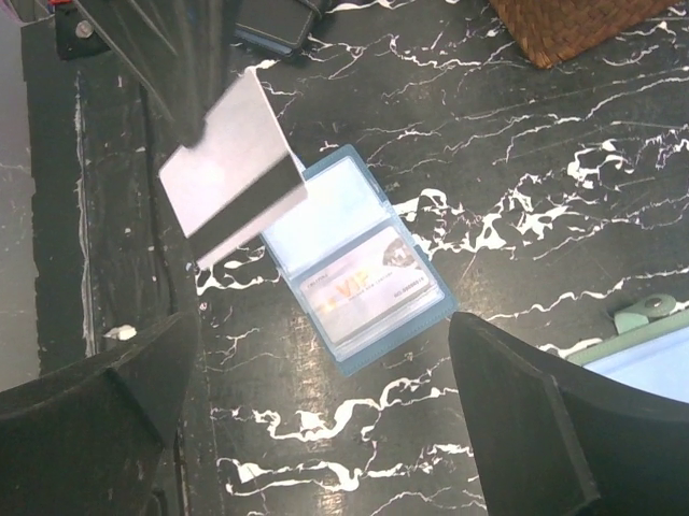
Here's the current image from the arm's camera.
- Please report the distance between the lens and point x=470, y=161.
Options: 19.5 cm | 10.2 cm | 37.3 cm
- 37.3 cm
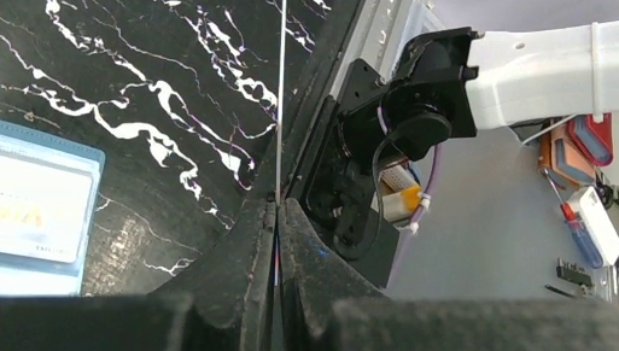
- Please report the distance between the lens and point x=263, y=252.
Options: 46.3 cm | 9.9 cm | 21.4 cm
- 9.9 cm
